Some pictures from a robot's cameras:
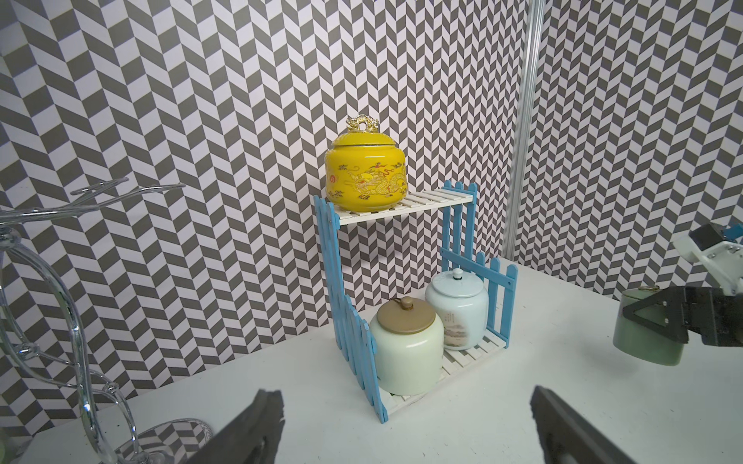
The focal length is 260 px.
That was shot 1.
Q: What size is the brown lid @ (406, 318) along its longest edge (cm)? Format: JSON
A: {"estimate_cm": 9.6}
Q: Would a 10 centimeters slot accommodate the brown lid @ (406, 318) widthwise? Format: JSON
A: {"estimate": true}
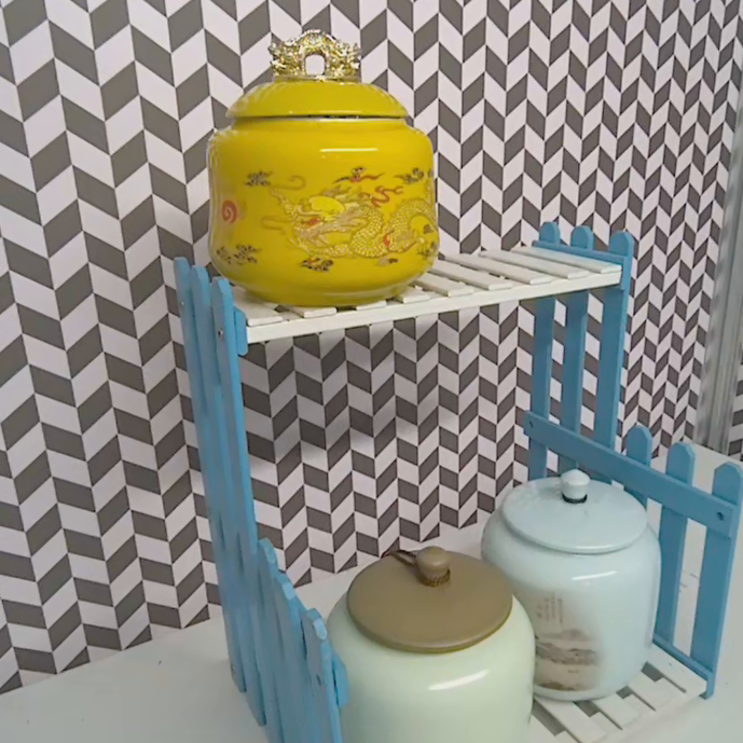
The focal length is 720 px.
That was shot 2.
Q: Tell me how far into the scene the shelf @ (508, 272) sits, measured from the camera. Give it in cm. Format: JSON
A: {"estimate_cm": 49.5}
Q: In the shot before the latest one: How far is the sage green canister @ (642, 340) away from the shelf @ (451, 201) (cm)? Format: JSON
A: {"estimate_cm": 35.0}
